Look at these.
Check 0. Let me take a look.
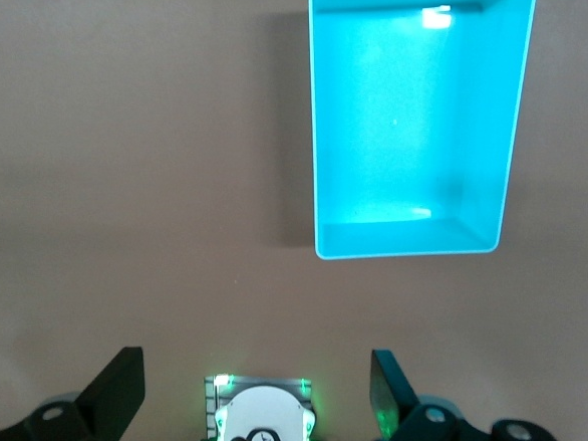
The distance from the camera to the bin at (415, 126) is twenty-two inches.
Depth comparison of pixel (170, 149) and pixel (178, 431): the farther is pixel (178, 431).
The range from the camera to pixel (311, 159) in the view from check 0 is twenty-three inches.
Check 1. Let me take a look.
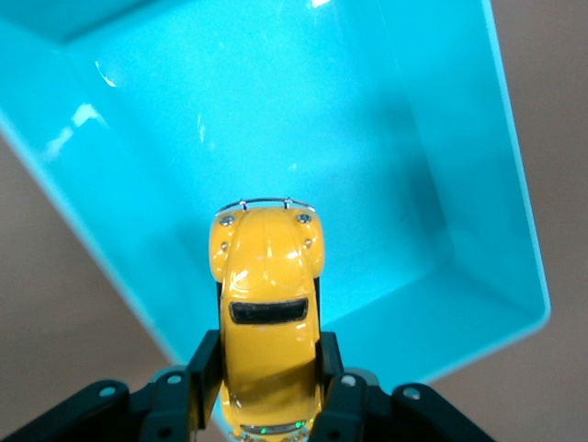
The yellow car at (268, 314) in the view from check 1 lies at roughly five inches from the camera.
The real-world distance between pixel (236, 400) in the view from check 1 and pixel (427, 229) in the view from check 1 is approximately ten inches.
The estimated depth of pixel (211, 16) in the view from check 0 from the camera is twenty inches.
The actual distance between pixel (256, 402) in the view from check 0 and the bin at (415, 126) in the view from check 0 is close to twenty-one inches.
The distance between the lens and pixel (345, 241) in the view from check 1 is thirteen inches.
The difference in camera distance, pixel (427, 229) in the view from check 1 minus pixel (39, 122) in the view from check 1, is five inches.
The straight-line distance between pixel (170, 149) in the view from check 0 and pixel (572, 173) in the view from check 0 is twenty-four inches.
